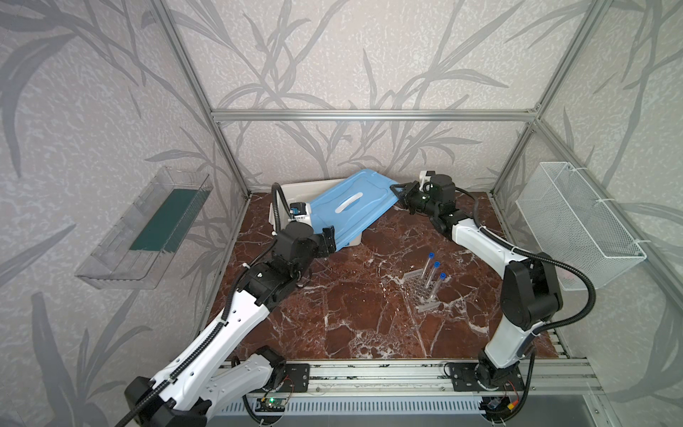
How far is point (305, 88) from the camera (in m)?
0.91
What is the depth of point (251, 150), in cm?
110.3
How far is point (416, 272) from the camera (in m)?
0.94
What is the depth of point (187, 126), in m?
0.87
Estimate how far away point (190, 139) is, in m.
0.89
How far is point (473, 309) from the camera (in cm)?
89.1
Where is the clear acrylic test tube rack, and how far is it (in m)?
(426, 299), 0.902 m
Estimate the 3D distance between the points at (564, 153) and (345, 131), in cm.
75.1
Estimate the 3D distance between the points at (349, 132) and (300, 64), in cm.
29.7
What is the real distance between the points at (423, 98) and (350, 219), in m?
0.52
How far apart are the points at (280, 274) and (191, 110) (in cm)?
73.0
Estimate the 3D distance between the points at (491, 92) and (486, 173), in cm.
39.2
